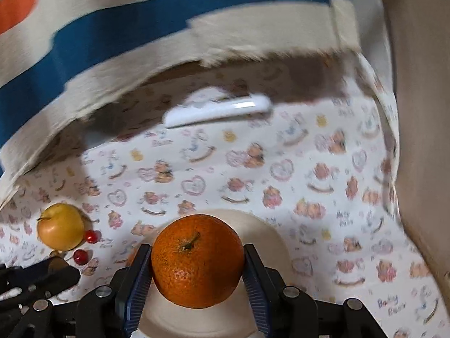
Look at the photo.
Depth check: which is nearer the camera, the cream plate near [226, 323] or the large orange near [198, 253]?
The large orange.
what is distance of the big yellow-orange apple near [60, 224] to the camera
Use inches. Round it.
13 inches.
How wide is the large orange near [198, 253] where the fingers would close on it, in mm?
45 millimetres.
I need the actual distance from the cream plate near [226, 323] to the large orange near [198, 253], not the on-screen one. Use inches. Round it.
6 inches.
